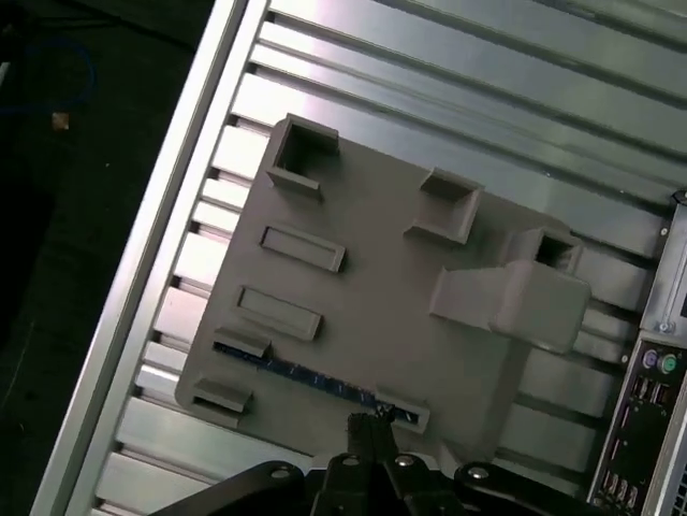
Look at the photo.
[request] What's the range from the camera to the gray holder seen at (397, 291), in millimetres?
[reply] Looks like 286mm.
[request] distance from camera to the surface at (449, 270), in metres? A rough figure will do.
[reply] The depth is 0.28m.
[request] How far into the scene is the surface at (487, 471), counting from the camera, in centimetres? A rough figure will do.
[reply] Estimated at 11cm.
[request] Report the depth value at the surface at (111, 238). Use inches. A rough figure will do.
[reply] It's 42in away.
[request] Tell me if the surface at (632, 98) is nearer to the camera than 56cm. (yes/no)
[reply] Yes
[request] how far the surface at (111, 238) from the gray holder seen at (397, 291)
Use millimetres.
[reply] That's roughly 1006mm.
